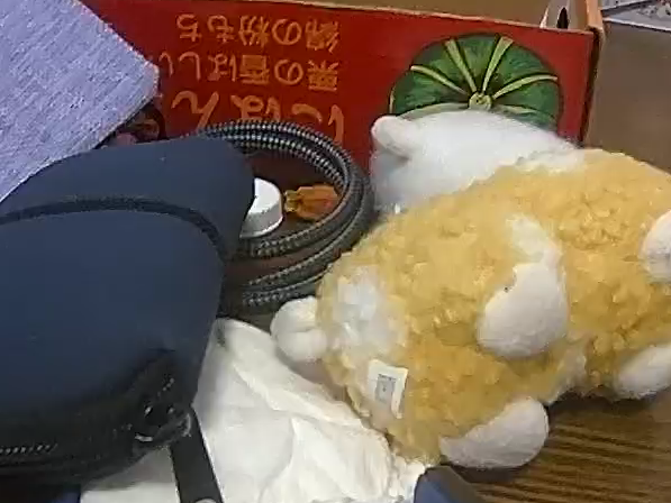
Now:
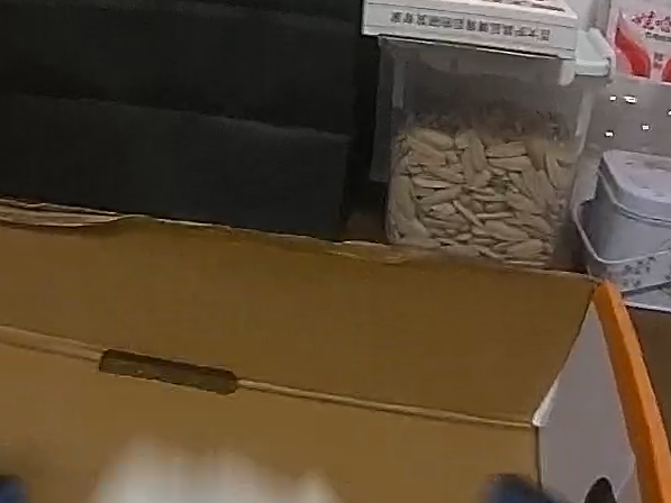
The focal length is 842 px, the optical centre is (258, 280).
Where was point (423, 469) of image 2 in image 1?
hidden
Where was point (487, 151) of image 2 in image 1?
out of view
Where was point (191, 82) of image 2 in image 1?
out of view
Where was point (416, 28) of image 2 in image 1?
out of view
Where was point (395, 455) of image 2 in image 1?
hidden
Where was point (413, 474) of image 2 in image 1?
hidden
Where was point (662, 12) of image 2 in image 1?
out of view
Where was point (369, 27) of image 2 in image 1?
out of view
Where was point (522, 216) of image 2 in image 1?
out of view
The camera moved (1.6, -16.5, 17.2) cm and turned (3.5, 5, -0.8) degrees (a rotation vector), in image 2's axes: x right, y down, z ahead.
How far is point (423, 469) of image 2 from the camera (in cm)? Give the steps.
Match in image 1: hidden, so can't triangulate
Depth ≈ 29.6 cm
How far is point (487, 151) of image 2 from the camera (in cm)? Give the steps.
Match in image 1: out of view, so can't triangulate
Depth ≈ 42.0 cm
